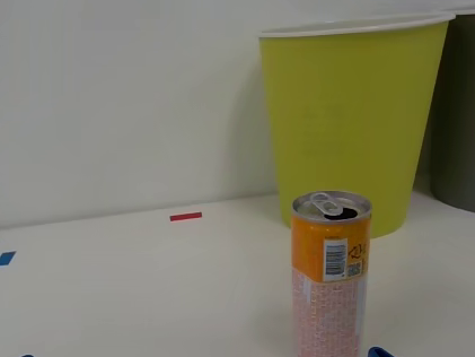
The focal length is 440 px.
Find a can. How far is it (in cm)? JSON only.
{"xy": [330, 283], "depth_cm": 29.5}
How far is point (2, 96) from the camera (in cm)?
58.3
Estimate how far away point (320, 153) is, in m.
0.478
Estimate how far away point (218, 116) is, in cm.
61.7
